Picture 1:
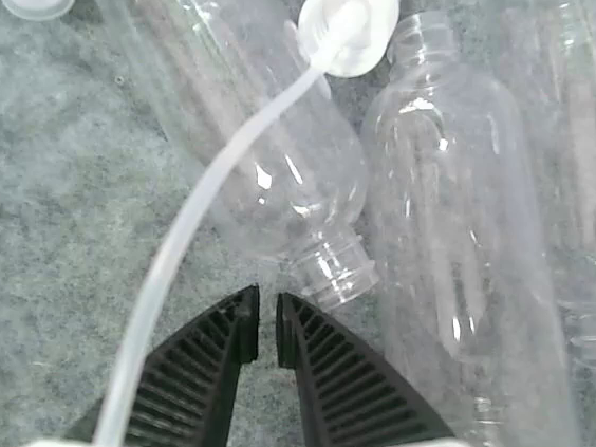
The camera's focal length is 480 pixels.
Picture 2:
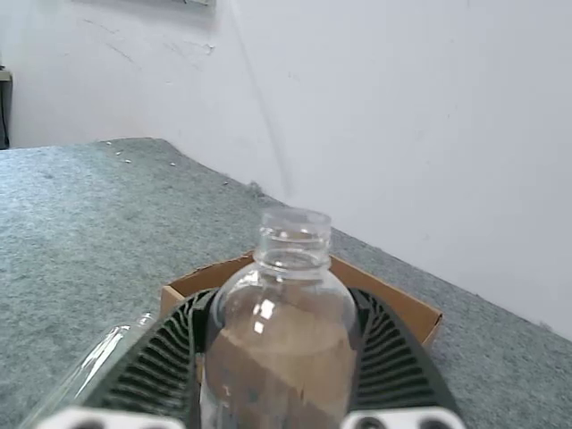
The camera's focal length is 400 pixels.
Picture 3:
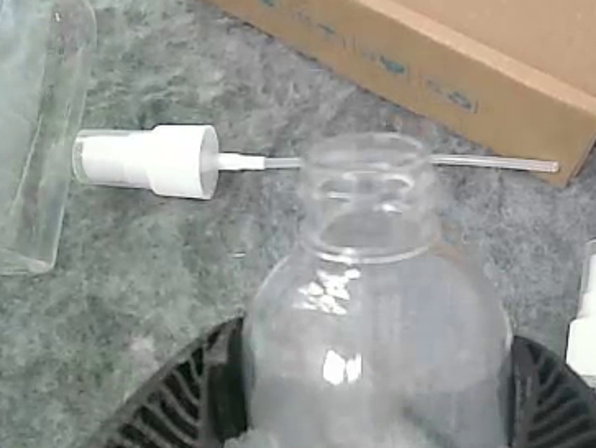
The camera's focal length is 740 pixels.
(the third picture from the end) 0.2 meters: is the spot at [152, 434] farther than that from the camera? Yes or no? no
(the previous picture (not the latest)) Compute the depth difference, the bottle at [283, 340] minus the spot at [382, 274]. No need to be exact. approximately -0.37 meters
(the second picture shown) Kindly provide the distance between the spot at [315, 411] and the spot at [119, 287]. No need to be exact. approximately 0.30 meters
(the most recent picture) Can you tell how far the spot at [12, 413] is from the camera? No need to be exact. approximately 0.24 meters
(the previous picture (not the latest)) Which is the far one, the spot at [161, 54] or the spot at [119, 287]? the spot at [161, 54]
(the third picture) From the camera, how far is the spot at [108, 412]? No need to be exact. approximately 0.23 meters
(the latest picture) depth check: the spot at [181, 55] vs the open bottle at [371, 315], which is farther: the spot at [181, 55]
